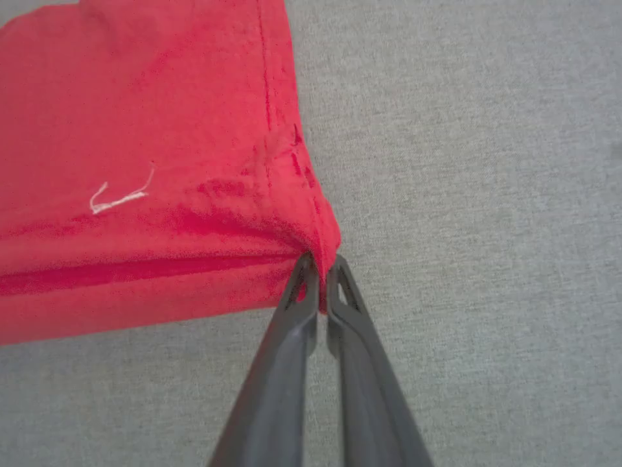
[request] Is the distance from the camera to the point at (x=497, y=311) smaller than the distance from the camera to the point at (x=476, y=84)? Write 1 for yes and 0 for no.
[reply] 1
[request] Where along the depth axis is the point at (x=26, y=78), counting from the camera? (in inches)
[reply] About 7.5 in.
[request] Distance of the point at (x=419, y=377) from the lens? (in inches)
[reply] About 5.7 in.
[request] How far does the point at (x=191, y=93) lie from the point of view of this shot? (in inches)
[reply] About 7.0 in.
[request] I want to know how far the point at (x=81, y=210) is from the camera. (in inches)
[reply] About 6.3 in.
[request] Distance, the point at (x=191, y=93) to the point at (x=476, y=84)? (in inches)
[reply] About 6.2 in.
